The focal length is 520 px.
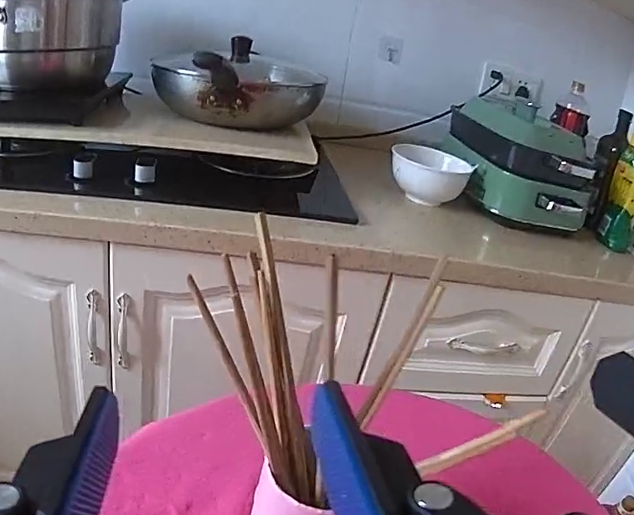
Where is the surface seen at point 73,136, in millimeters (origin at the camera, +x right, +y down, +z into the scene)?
(-366, -190, 711)

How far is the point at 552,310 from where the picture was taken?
31.45 inches

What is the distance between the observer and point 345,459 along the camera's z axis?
0.317ft

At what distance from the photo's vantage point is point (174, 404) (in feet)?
2.665

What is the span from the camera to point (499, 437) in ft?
0.850

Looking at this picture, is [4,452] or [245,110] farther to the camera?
[4,452]

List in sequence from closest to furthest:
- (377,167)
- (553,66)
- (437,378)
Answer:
(437,378)
(377,167)
(553,66)

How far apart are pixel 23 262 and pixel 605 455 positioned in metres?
1.292

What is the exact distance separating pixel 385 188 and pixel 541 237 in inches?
12.13

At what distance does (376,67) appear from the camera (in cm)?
113.7

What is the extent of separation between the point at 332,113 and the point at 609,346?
0.785m

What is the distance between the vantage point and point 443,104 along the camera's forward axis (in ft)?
3.915

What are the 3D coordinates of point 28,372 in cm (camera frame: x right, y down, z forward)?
(-48.1, 19.7, 75.7)

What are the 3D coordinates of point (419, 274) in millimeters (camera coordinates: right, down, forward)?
(147, 23, 731)

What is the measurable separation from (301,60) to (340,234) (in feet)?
1.857

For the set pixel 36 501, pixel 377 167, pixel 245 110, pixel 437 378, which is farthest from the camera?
pixel 377 167

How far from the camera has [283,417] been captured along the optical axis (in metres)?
0.330

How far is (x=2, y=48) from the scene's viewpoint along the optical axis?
0.674 meters

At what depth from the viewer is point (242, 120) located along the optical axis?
78.2cm

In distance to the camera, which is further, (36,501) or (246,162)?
(246,162)

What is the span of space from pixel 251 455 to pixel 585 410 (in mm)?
814

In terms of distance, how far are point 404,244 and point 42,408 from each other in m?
0.675

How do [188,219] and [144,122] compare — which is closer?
[188,219]
